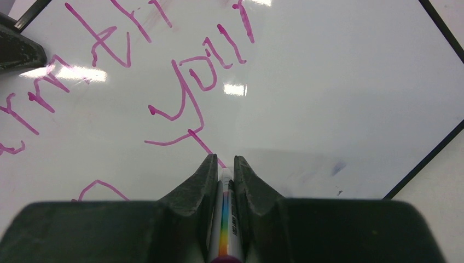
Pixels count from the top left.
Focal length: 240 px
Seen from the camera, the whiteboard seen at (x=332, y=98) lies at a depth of 19 cm.
